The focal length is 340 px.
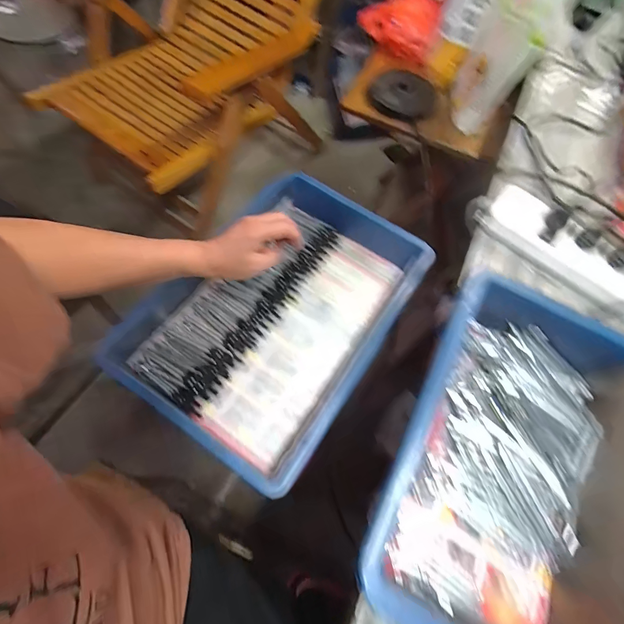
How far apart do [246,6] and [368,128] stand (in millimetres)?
575

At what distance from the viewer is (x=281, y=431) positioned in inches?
18.43

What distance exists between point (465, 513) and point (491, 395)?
108mm

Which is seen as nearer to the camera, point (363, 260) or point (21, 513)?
point (21, 513)

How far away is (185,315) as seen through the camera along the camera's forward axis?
517 millimetres

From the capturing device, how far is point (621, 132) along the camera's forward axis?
558 millimetres

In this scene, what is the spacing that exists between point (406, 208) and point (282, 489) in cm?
82.2

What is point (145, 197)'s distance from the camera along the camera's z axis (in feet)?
3.741

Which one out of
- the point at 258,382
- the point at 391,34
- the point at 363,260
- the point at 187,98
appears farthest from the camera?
the point at 187,98

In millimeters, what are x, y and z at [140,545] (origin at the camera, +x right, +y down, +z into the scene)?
(-147, 201, 293)

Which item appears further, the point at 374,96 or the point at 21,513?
the point at 374,96

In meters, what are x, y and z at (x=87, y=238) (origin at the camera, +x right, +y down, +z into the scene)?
(-0.211, -0.069, 0.321)

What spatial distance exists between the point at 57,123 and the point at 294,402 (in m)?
1.384

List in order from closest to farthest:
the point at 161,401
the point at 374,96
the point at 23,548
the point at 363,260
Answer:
the point at 23,548 → the point at 161,401 → the point at 363,260 → the point at 374,96

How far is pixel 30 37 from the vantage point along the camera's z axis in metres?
1.477

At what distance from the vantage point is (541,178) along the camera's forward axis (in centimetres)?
47.7

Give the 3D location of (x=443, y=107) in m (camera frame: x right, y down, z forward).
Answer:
(0.263, -0.408, 0.683)

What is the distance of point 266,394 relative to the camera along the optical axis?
49.0 cm

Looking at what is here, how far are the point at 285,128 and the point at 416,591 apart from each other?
54.86 inches

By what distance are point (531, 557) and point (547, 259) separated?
31.2 cm

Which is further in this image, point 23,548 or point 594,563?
point 594,563

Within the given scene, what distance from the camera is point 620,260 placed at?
0.405m

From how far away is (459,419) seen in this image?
0.322 meters
